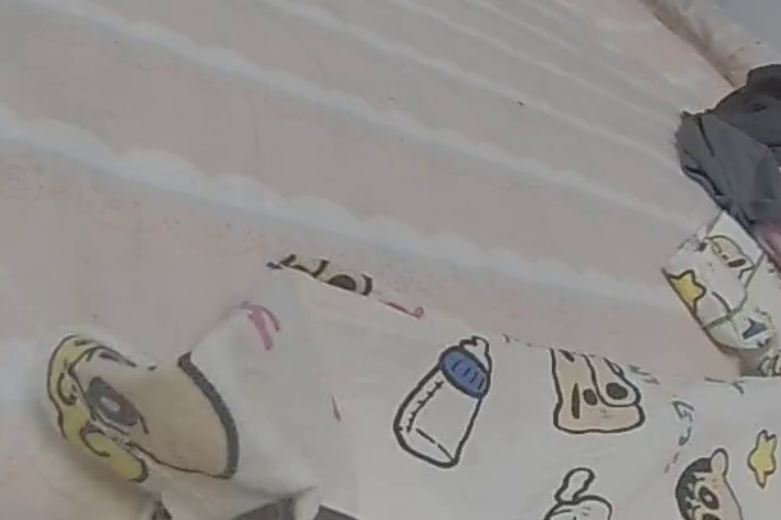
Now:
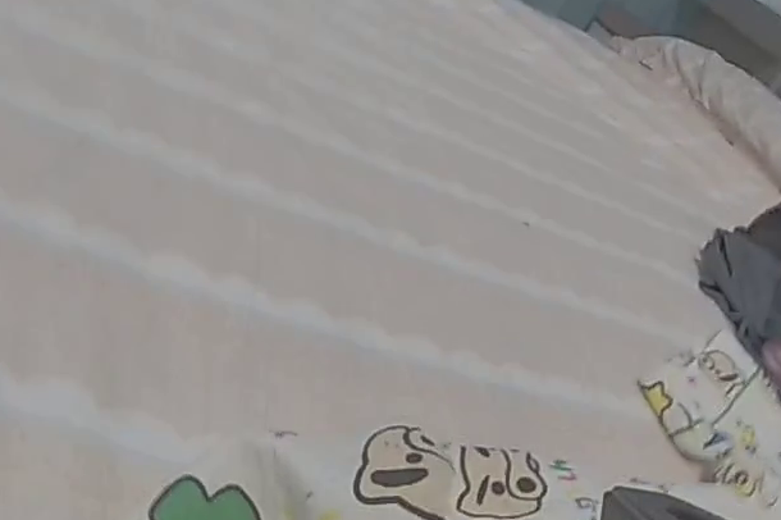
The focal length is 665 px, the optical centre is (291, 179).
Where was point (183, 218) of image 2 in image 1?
[158, 102]
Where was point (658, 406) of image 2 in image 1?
[689, 296]
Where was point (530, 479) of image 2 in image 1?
[619, 385]
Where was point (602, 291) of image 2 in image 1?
[606, 175]
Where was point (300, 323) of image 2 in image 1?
[323, 227]
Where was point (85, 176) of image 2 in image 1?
[24, 53]
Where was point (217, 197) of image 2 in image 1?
[194, 76]
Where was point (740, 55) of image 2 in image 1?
out of view
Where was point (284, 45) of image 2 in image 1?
out of view
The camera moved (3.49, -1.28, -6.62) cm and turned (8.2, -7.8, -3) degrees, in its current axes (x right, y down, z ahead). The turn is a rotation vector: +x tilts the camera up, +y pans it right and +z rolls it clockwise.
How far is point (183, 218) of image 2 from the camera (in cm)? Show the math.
Same point in image 1: (158, 102)
Lens distortion: small
Corrected for the turn = (158, 102) rotated by (-8.2, 7.8, 3) degrees = (253, 194)
Disparity in x = 253 - 183 = 70 px
Pixels from centre = 253 - 291 = -38 px
Depth = (focal length × move right - pixels from centre × move ahead) / disparity = (665 × 3.49 - (-38) × (-6.62)) / 70 = (2320.85 - 251.56) / 70 = 2069.29 / 70 = 29.6 cm
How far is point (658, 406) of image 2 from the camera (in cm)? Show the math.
Same point in image 1: (689, 296)
Lens distortion: too large to triangulate
Estimated depth ≈ 33.2 cm
